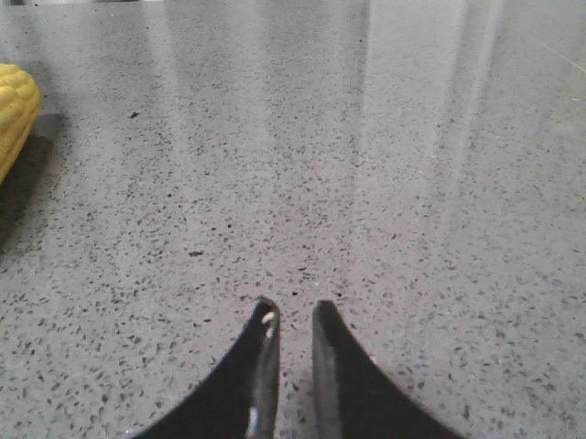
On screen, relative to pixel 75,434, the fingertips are higher.
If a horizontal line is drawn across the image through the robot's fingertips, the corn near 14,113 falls above it.
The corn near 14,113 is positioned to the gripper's left.
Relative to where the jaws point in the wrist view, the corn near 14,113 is 3.5 centimetres up.
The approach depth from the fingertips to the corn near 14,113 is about 14.5 centimetres.
